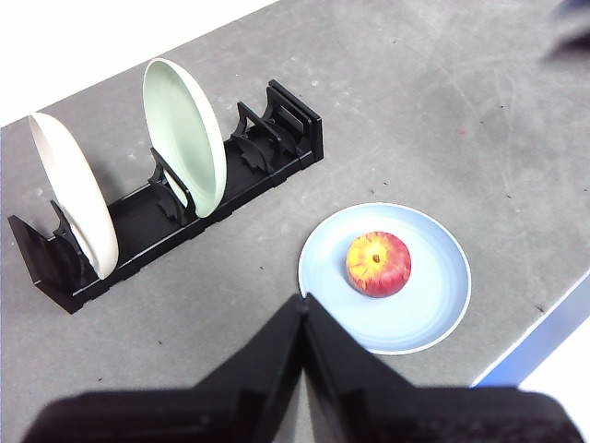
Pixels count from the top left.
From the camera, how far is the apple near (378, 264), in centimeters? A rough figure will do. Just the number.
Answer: 46
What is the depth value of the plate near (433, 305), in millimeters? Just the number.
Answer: 481
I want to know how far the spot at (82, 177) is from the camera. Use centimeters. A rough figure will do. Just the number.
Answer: 41
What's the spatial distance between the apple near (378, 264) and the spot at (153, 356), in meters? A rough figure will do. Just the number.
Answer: 0.28
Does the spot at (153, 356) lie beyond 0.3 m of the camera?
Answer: yes
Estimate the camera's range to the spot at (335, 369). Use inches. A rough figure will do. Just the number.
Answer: 3
